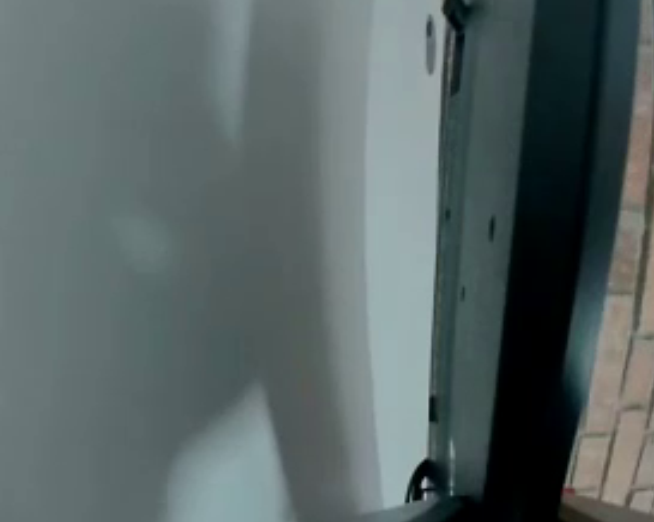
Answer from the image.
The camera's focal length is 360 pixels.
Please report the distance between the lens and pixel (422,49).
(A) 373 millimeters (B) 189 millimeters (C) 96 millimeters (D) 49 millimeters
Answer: (A)
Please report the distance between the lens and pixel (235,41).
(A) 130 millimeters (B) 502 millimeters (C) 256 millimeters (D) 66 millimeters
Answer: (A)
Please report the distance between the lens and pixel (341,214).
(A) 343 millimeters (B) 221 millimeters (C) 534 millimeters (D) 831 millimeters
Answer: (B)
